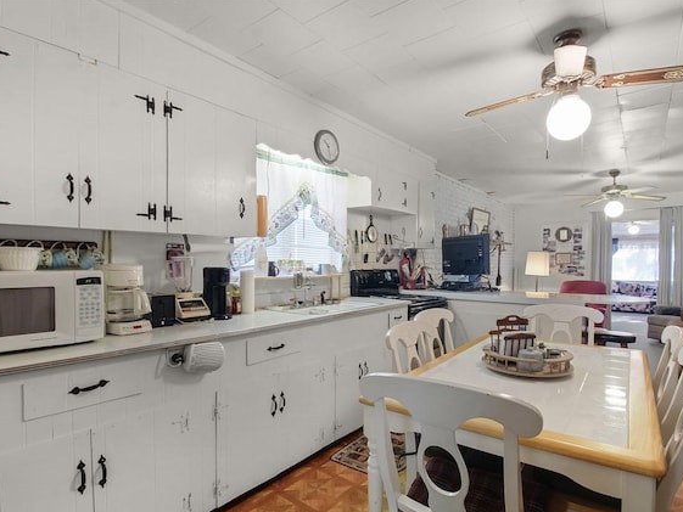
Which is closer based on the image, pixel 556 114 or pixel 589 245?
pixel 556 114

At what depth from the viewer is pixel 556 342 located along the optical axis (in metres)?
2.31

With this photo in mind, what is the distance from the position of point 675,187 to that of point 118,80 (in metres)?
7.88

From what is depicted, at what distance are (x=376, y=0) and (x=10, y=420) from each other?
2215mm

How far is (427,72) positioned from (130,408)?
2.46m

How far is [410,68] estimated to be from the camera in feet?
7.98

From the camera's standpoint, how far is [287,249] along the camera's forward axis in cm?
313

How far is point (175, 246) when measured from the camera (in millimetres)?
2318

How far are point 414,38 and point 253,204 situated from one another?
4.45 ft

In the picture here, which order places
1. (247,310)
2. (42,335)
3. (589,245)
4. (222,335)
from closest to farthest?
(42,335)
(222,335)
(247,310)
(589,245)

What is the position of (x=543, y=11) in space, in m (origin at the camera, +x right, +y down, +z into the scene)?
(0.98, -1.19, 1.82)

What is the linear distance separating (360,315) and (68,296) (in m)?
1.76

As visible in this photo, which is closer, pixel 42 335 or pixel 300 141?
pixel 42 335

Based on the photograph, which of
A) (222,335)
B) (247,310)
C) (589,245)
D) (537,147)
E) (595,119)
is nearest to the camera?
(222,335)

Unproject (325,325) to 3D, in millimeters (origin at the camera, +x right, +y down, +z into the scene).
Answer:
(-100, 452, 2515)

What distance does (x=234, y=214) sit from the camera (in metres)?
2.37

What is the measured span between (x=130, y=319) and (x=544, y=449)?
178 centimetres

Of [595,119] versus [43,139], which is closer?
[43,139]

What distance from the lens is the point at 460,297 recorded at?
3790mm

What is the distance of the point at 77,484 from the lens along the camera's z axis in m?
1.46

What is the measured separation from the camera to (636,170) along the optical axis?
5021mm

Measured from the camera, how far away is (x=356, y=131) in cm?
338

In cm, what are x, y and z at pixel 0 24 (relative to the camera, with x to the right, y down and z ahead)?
(-131, -89, 154)
